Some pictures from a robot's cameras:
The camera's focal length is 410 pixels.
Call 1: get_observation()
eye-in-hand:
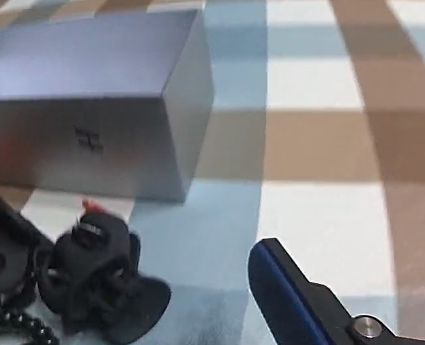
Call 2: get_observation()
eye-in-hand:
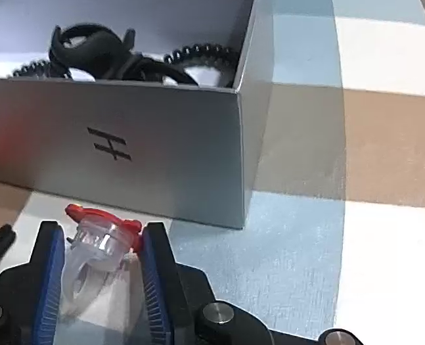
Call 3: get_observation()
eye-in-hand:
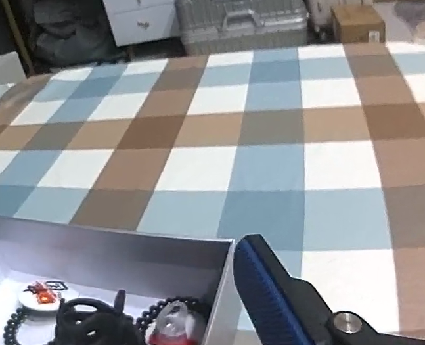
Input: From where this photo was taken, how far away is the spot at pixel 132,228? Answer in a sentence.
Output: The camera's distance to the spot at pixel 132,228 comes out to 12.3 inches.
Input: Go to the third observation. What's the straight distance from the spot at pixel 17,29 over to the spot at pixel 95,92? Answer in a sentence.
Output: The distance separating the spot at pixel 17,29 and the spot at pixel 95,92 is roughly 64.9 inches.
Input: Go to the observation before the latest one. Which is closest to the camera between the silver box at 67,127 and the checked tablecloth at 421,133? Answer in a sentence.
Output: Between the silver box at 67,127 and the checked tablecloth at 421,133, the one closer to the camera is the silver box.
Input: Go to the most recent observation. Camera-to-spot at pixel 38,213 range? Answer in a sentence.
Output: The camera's distance to the spot at pixel 38,213 comes out to 13.4 inches.
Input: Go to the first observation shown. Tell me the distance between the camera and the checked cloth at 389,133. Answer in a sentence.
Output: Along the camera's viewing axis, the checked cloth at 389,133 is 8.8 inches out.
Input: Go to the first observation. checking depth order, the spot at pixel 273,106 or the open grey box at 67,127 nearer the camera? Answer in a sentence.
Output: From the camera's viewpoint, the closer of the spot at pixel 273,106 and the open grey box at 67,127 is the open grey box at 67,127.
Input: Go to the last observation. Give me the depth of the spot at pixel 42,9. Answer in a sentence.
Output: In camera coordinates, the spot at pixel 42,9 has a depth of 70.4 inches.
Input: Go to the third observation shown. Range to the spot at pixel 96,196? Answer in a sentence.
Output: From the look of it, the spot at pixel 96,196 is 13.7 inches from the camera.
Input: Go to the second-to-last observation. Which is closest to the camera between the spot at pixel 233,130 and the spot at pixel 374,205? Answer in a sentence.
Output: Of the spot at pixel 233,130 and the spot at pixel 374,205, nearest the camera position is the spot at pixel 233,130.
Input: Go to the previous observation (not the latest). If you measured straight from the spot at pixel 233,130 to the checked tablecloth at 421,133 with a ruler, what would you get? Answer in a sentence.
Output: From the spot at pixel 233,130 to the checked tablecloth at 421,133 it is 4.2 inches.
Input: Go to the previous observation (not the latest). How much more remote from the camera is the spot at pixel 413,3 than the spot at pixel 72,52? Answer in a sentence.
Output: With the spot at pixel 72,52 set to zero depth, the spot at pixel 413,3 sits at 3.2 inches.
